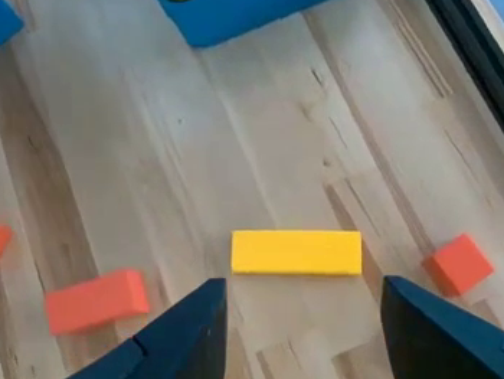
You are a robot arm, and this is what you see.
If the small red cube at pixel (458, 264) and the yellow bar exchange spots in this image, where does the yellow bar sit relative to the small red cube at pixel (458, 264), right or left?
right
If the picture were gradually cropped from its right side, which of the small red cube at pixel (458, 264) or the yellow bar would survive longer?
the yellow bar
